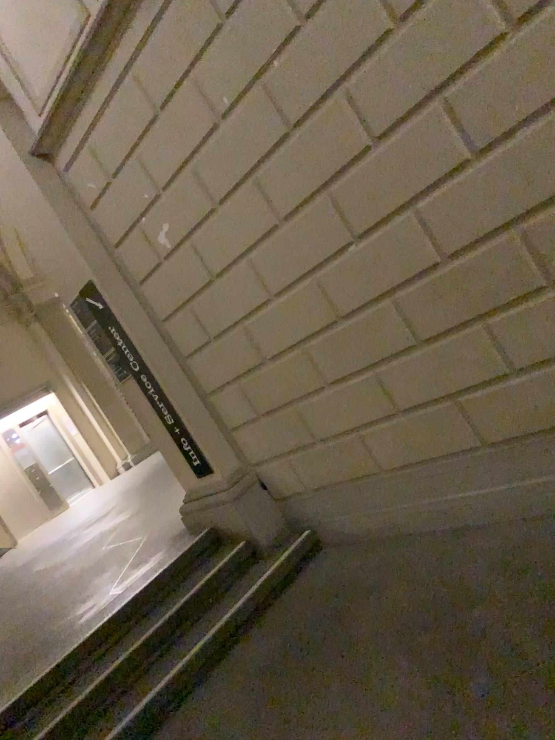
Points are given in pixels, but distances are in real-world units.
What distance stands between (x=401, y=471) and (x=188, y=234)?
175 cm

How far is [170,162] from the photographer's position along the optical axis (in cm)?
329

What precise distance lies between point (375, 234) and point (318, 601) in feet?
6.21

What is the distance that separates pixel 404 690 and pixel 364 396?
139cm

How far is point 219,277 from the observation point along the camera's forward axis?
3.44 m

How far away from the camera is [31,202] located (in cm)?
413

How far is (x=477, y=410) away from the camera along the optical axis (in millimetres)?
2771

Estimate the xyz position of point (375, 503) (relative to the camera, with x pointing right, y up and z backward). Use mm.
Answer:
(559, -786, -3434)

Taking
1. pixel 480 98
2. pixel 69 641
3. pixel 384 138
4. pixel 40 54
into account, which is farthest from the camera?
pixel 69 641

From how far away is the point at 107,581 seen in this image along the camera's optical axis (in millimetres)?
4559

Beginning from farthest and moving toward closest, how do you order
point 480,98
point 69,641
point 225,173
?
point 69,641
point 225,173
point 480,98

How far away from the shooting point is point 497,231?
2.35m

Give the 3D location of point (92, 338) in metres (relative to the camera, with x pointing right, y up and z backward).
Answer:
(-1.27, 0.17, -4.26)

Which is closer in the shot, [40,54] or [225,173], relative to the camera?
[225,173]

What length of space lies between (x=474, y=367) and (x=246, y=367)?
1.41 meters

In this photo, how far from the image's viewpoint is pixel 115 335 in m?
4.08

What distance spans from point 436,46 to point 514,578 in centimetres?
201

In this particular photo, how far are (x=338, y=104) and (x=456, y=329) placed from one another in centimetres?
106

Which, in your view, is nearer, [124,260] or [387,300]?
[387,300]

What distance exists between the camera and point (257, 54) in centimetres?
268

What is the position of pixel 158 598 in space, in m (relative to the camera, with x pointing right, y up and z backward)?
(-0.72, -1.45, -3.79)

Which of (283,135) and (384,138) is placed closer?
(384,138)

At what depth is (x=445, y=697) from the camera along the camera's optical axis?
202cm
